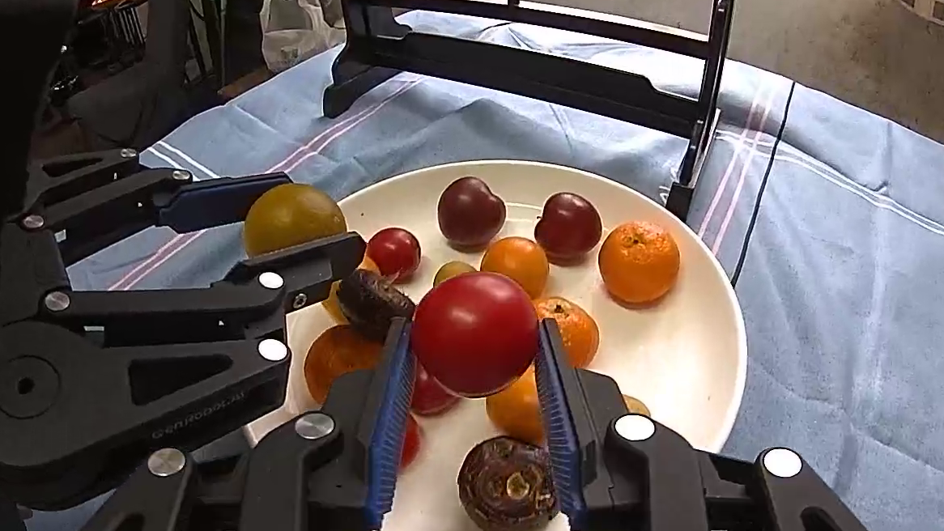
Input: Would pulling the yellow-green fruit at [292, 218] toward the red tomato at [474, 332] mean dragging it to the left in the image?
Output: no
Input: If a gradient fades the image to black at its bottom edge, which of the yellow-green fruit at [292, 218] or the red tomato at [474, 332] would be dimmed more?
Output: the red tomato
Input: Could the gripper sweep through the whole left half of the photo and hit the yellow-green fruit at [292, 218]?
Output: yes
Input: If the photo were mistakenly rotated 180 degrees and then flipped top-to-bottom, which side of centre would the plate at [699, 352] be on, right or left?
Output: left
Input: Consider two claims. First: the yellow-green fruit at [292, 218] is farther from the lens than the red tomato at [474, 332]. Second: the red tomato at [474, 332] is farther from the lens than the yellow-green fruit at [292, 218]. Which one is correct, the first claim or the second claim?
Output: the first claim
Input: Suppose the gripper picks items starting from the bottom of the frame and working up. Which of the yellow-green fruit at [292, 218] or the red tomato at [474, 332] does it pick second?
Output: the yellow-green fruit
